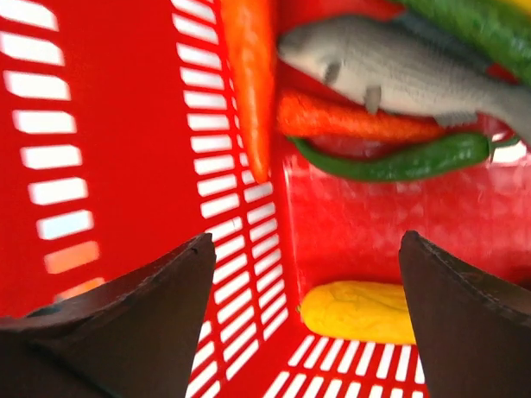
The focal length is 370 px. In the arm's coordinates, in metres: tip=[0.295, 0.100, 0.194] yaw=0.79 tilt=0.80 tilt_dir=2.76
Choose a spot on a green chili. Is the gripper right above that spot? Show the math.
Green chili: at (401, 161)
Where the gripper would land: (382, 184)
Error right in the picture ≈ 0.018 m
Error up in the picture ≈ 0.020 m
Picture right, in the arm's axes = (cos(yaw), sin(yaw)) = (cos(0.79), sin(0.79)) = (0.704, 0.710)
Picture up, in the arm's axes = (-sin(yaw), cos(yaw)) = (-0.710, 0.704)
Move = error right × picture right + error up × picture up = 0.018 × (0.704, 0.710) + 0.020 × (-0.710, 0.704) = (-0.002, 0.027) m
New position = tip + move = (0.295, 0.100) + (-0.002, 0.027) = (0.293, 0.127) m
Distance to move = √((-0.002)² + 0.027²) = 0.027 m
Lined up (within 0.02 m)? 0.027 ≥ 0.02, so no
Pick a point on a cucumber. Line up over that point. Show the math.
Cucumber: at (505, 44)
Where the gripper would land: (382, 184)
Error right in the picture ≈ 0.080 m
Error up in the picture ≈ 0.092 m
Picture right, in the arm's axes = (cos(yaw), sin(yaw)) = (cos(0.79), sin(0.79)) = (0.704, 0.710)
Picture up, in the arm's axes = (-sin(yaw), cos(yaw)) = (-0.710, 0.704)
Move = error right × picture right + error up × picture up = 0.080 × (0.704, 0.710) + 0.092 × (-0.710, 0.704) = (-0.009, 0.122) m
New position = tip + move = (0.295, 0.100) + (-0.009, 0.122) = (0.286, 0.222) m
Distance to move = √((-0.009)² + 0.122²) = 0.122 m
Lined up already (within 0.02 m)? 0.122 ≥ 0.02, so no
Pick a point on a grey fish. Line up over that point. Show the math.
Grey fish: at (410, 70)
Where the gripper would land: (382, 184)
Error right in the picture ≈ 0.024 m
Error up in the picture ≈ 0.083 m
Picture right, in the arm's axes = (cos(yaw), sin(yaw)) = (cos(0.79), sin(0.79)) = (0.704, 0.710)
Picture up, in the arm's axes = (-sin(yaw), cos(yaw)) = (-0.710, 0.704)
Move = error right × picture right + error up × picture up = 0.024 × (0.704, 0.710) + 0.083 × (-0.710, 0.704) = (-0.042, 0.075) m
New position = tip + move = (0.295, 0.100) + (-0.042, 0.075) = (0.253, 0.175) m
Distance to move = √((-0.042)² + 0.075²) = 0.086 m
Lined up already (within 0.02 m)? 0.086 ≥ 0.02, so no
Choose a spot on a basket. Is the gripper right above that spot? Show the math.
Basket: at (99, 87)
Where the gripper would land: (382, 184)
Error right in the picture ≈ -0.109 m
Error up in the picture ≈ 0.064 m
Picture right, in the arm's axes = (cos(yaw), sin(yaw)) = (cos(0.79), sin(0.79)) = (0.704, 0.710)
Picture up, in the arm's axes = (-sin(yaw), cos(yaw)) = (-0.710, 0.704)
Move = error right × picture right + error up × picture up = -0.109 × (0.704, 0.710) + 0.064 × (-0.710, 0.704) = (-0.122, -0.032) m
New position = tip + move = (0.295, 0.100) + (-0.122, -0.032) = (0.173, 0.068) m
Distance to move = √((-0.122)² + (-0.032)²) = 0.126 m
Lined up (within 0.02 m)? 0.126 ≥ 0.02, so no
